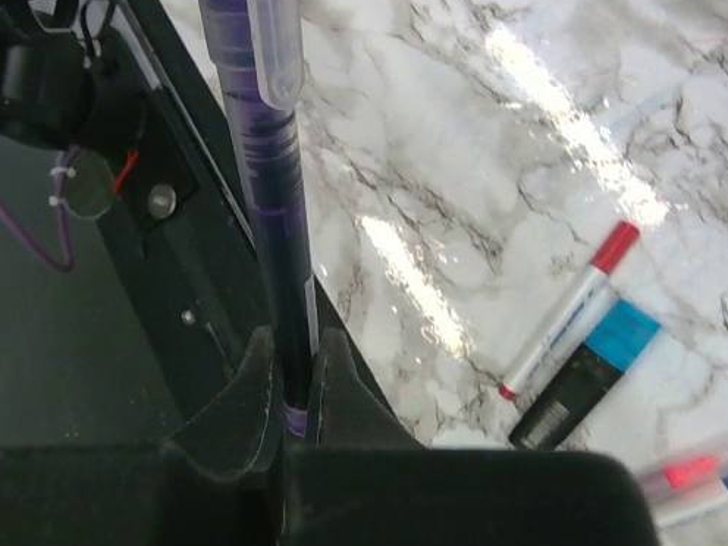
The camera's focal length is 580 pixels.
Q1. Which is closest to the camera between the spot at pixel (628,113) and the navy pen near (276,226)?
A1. the navy pen near (276,226)

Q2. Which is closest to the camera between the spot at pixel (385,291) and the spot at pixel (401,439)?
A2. the spot at pixel (401,439)

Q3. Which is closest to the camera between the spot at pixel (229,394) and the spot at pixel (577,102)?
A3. the spot at pixel (229,394)

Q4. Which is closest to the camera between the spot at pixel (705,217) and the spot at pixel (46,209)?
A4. the spot at pixel (705,217)

